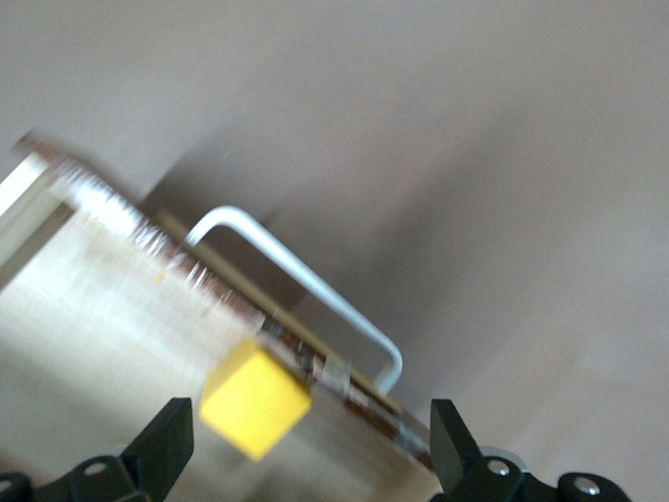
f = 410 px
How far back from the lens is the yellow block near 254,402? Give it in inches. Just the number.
9.6
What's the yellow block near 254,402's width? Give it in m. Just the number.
0.063
